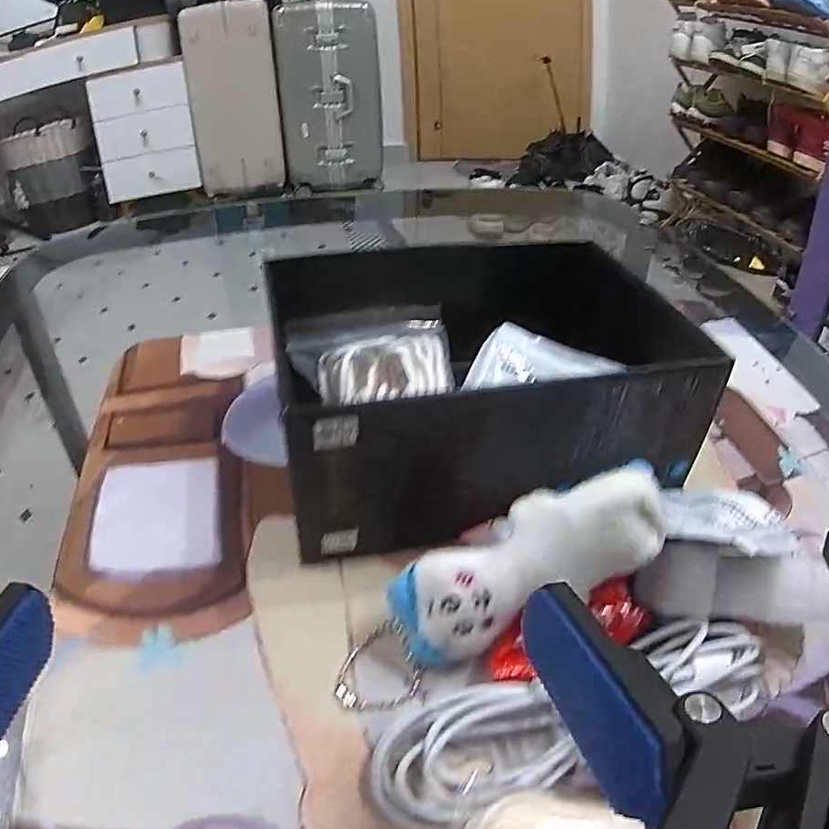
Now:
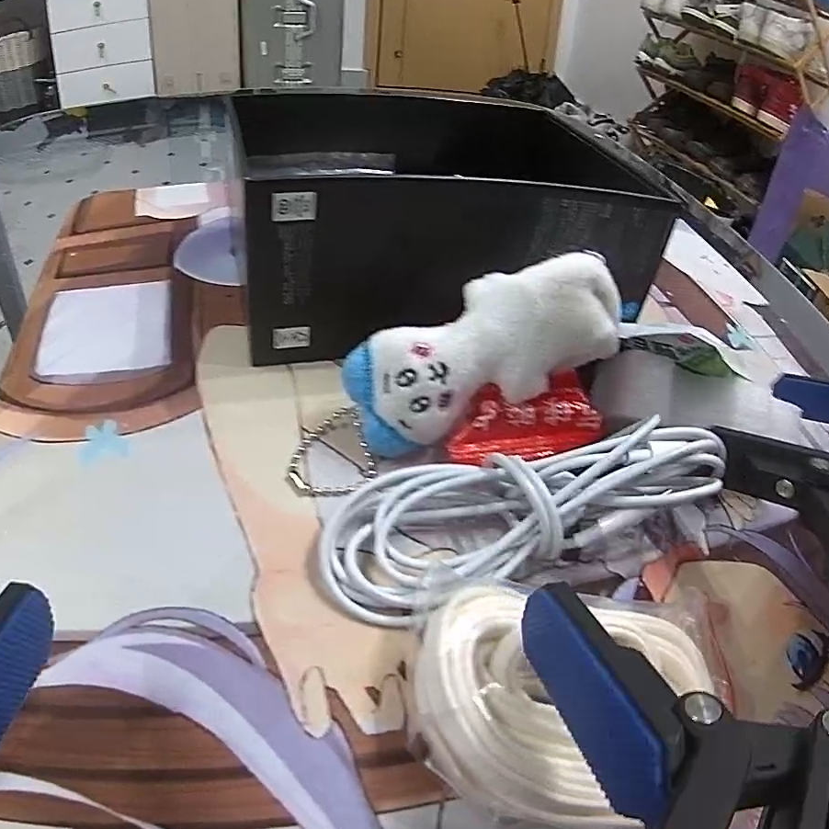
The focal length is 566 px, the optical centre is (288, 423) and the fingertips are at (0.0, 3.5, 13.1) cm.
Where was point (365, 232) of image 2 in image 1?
[407, 441]
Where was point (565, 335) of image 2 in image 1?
[608, 560]
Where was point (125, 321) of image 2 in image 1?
[175, 508]
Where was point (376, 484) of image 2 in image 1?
[424, 710]
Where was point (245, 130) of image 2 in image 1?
[281, 301]
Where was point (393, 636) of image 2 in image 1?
out of view
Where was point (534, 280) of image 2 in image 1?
[578, 509]
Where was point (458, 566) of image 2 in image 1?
[496, 781]
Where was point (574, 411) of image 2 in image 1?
[618, 614]
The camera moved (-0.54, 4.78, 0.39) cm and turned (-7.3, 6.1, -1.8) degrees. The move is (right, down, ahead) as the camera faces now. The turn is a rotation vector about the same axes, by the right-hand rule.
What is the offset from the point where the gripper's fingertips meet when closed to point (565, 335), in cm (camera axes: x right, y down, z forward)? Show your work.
Same point in image 1: (608, 560)
Lens distortion: too large to triangulate
Depth by eye ≈ 14.6 cm
Right of the camera ≈ 7.9 cm
Down from the camera ≈ -2.5 cm
From the fingertips = (right, down, depth) - fingertips = (7.9, -2.5, 14.6) - (0.0, 3.5, 13.1) = (7.9, -6.0, 1.5) cm
If I closed now, would that point be between the fingertips? no
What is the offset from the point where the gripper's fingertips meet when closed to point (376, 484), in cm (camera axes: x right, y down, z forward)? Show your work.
Same point in image 1: (424, 710)
Lens distortion: too large to triangulate
Depth by eye ≈ 15.9 cm
Right of the camera = (x - centre x) × depth / focal length = (376 - 288) × 15.9 / 566 = 2.5 cm
Down from the camera = (y - centre y) × depth / focal length = (484 - 423) × 15.9 / 566 = 1.7 cm
From the fingertips = (right, down, depth) - fingertips = (2.5, 1.7, 15.9) - (0.0, 3.5, 13.1) = (2.5, -1.8, 2.8) cm
If I closed now, would that point be between the fingertips? no
